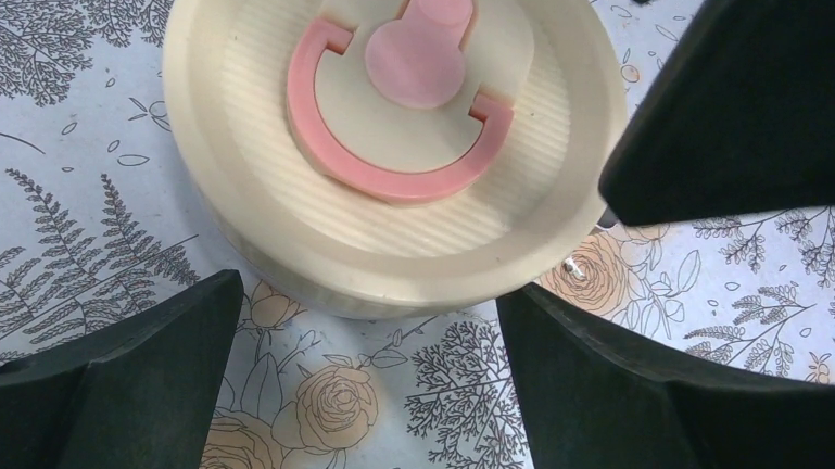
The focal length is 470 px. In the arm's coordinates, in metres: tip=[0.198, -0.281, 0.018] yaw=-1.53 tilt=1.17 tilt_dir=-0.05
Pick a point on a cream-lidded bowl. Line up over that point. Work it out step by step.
Cream-lidded bowl: pixel (372, 256)
Going straight down, the gripper lands at: (370, 282)
Error right in the picture: about -0.009 m
Error up in the picture: about -0.003 m
Picture right, in the arm's axes = (cos(yaw), sin(yaw)) = (cos(-1.53), sin(-1.53)) = (0.041, -0.999)
Picture up, in the arm's axes = (-sin(yaw), cos(yaw)) = (0.999, 0.041)
Move = error right * picture right + error up * picture up = -0.009 * (0.041, -0.999) + (-0.003) * (0.999, 0.041) = (-0.003, 0.009) m
New position = tip + move = (0.198, -0.281) + (-0.003, 0.009) = (0.195, -0.272) m
Length of the move = sqrt((-0.003)^2 + 0.009^2) = 0.009 m
Lined up already (within 0.02 m)? 0.009 < 0.02, so yes
